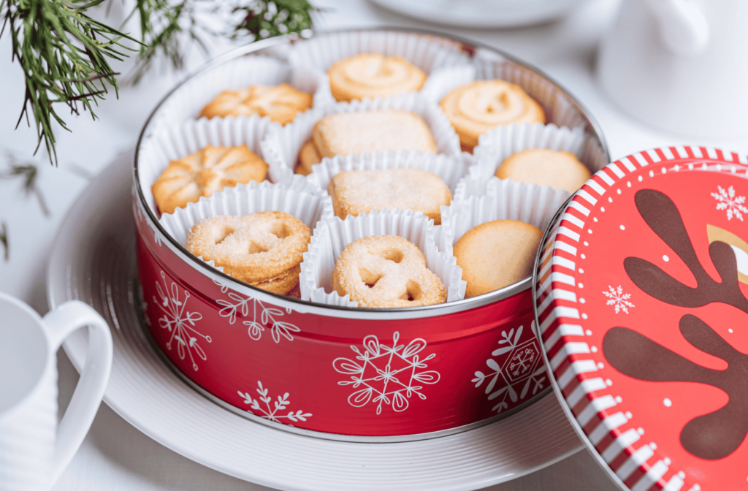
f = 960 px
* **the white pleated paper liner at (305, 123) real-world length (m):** 0.088
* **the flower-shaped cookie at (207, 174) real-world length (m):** 0.049
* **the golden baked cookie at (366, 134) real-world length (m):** 0.058
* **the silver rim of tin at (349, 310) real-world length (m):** 0.170
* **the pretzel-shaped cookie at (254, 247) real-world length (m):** 0.047
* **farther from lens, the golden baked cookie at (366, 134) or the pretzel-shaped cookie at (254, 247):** golden baked cookie
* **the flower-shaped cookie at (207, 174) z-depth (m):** 0.421
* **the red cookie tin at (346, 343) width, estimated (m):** 0.156
